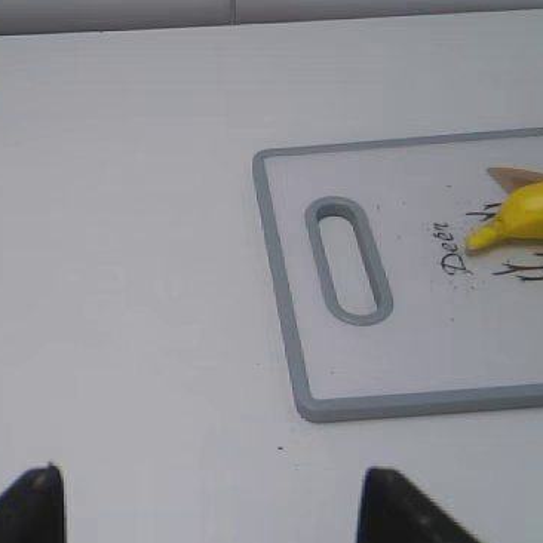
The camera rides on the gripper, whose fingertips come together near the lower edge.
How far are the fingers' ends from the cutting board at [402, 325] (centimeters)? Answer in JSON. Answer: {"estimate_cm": 32.8}
